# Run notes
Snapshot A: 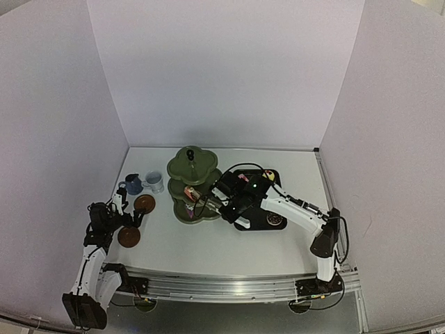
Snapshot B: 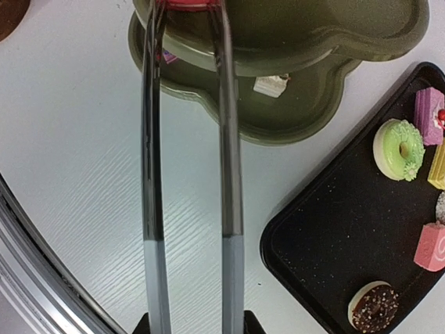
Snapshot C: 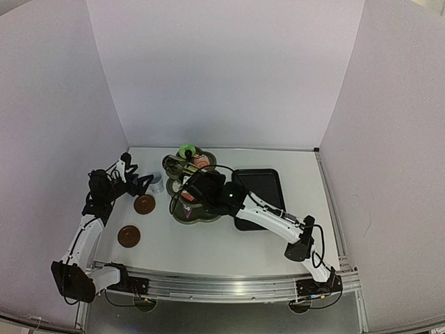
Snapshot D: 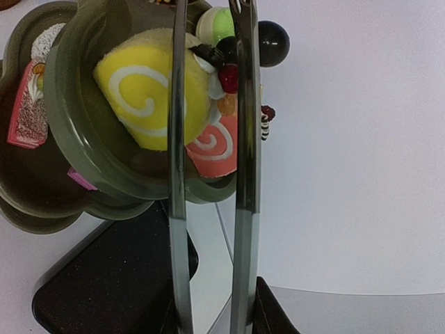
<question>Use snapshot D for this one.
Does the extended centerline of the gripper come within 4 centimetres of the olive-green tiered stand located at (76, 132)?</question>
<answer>No.</answer>
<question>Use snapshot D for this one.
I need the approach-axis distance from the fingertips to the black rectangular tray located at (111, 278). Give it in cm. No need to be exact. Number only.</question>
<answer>18</answer>
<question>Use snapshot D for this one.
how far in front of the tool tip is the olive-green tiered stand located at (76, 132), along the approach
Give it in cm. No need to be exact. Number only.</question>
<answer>2</answer>
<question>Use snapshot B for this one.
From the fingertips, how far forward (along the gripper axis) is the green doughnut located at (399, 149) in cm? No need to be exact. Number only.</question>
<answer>18</answer>
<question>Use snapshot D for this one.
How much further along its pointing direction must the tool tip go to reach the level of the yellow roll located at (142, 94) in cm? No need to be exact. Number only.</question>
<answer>4</answer>
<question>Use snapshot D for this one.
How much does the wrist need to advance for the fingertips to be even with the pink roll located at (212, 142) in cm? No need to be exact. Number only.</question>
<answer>8</answer>
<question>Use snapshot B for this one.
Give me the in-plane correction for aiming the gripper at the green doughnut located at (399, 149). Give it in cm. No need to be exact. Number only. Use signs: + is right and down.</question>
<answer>[+23, -2]</answer>
